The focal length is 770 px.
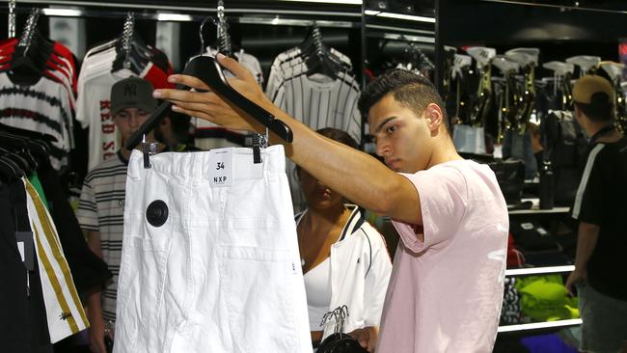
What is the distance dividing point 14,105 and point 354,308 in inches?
97.9

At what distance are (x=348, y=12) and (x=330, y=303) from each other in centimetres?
263

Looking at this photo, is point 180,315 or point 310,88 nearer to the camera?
point 180,315

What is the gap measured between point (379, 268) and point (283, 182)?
1.55 meters

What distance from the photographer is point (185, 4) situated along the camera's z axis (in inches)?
191

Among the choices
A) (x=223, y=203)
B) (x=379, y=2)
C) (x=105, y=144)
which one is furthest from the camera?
(x=105, y=144)

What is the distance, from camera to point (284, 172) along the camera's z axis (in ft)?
5.25

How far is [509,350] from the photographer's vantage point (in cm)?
402

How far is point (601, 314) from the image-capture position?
3.87m

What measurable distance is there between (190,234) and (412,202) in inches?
19.6

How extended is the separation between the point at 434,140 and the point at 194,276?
2.40ft

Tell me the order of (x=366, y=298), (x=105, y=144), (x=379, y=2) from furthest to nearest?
1. (x=105, y=144)
2. (x=379, y=2)
3. (x=366, y=298)

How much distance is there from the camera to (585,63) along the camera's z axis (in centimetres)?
401

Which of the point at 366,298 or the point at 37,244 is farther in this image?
the point at 366,298

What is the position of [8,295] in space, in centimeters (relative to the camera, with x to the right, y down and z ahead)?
(-87, 34, 219)

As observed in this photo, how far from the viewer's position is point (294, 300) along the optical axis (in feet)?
5.22

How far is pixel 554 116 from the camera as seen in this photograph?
159 inches

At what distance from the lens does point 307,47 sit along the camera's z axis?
4863 mm

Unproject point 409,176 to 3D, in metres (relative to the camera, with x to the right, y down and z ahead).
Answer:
(0.22, 0.00, 1.74)

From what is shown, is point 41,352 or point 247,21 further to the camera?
point 247,21

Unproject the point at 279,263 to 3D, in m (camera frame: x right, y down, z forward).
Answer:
(-0.07, 0.18, 1.59)

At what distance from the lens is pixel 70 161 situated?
184 inches

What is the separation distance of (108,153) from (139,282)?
2.71m
